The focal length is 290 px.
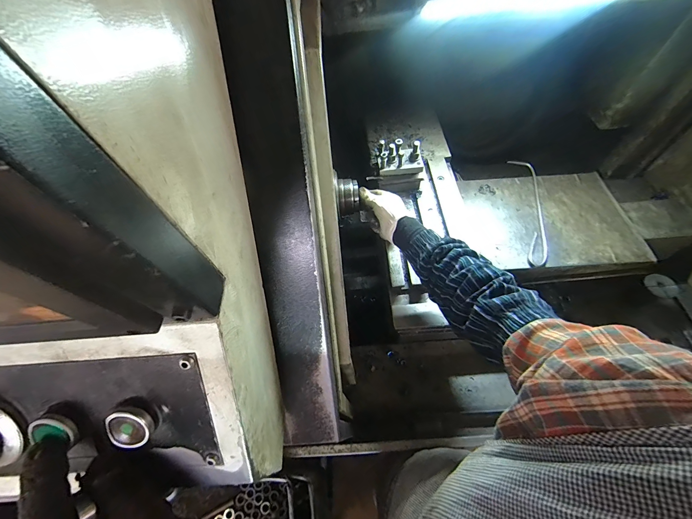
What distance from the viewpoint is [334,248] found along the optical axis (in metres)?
0.380

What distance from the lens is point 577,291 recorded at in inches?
33.69

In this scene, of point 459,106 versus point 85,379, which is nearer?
point 85,379

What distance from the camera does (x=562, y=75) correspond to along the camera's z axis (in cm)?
89.4

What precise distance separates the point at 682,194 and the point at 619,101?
30.2 centimetres

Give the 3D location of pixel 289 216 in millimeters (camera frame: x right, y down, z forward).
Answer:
(-54, -41, 274)

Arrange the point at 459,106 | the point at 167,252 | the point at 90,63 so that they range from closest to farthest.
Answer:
the point at 90,63
the point at 167,252
the point at 459,106

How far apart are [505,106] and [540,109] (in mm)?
124

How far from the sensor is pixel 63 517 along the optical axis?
168 millimetres

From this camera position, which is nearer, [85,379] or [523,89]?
[85,379]

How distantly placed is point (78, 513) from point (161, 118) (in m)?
0.233

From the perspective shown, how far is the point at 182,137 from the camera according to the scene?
0.157m

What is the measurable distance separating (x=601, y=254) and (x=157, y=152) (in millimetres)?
900

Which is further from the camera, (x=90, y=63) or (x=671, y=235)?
(x=671, y=235)

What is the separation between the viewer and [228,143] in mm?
218

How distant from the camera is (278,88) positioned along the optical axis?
241 millimetres

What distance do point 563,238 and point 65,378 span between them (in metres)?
0.905

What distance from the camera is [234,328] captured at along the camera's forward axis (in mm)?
200

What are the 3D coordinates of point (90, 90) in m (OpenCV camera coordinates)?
(-0.089, -0.059, 0.102)

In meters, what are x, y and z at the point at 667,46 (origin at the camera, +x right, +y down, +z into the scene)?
(0.718, -0.477, 0.650)

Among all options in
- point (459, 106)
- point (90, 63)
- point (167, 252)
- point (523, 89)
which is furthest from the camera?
point (459, 106)

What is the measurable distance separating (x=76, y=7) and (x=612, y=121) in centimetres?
119.7

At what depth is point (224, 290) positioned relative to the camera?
0.626 feet
